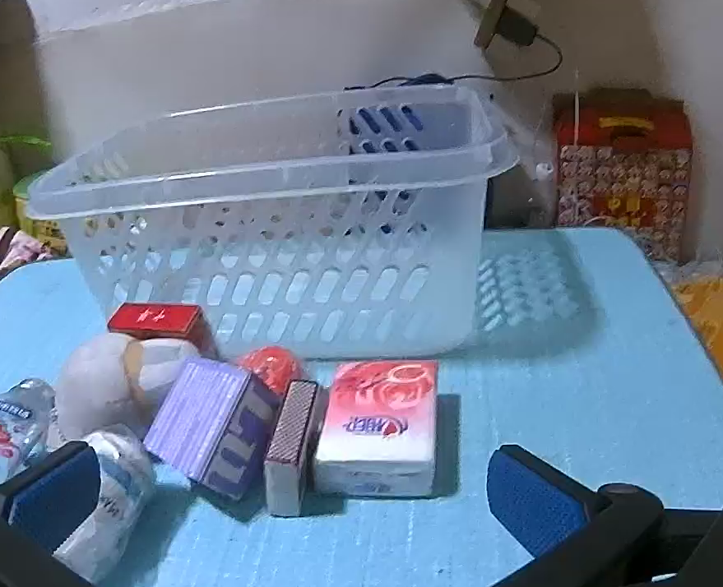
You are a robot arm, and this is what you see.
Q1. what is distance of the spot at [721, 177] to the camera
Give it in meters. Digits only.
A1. 1.023

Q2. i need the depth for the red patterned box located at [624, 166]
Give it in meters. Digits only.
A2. 1.009

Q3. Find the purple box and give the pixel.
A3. [213, 425]

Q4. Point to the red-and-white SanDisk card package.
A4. red-and-white SanDisk card package not found

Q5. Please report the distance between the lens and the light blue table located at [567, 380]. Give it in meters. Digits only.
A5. 0.326

